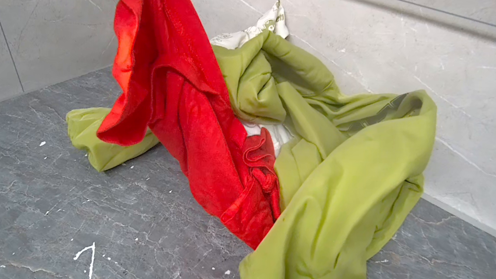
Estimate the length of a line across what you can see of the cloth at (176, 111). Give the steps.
Real size ≈ 9.8 cm
Edge pixels: (120, 145), (225, 83)
Size in the image = √((225 - 120)² + (145 - 83)²) = 122 px
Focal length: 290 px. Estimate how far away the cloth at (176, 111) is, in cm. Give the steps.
Depth = focal length · real size / size in the image = 290 · 9.8 / 122 = 23.3 cm
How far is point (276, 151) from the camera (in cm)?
32.1
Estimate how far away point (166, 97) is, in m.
0.244
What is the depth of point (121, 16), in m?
0.199
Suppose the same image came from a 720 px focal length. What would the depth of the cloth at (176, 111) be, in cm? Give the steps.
Depth = focal length · real size / size in the image = 720 · 9.8 / 122 = 57.8 cm
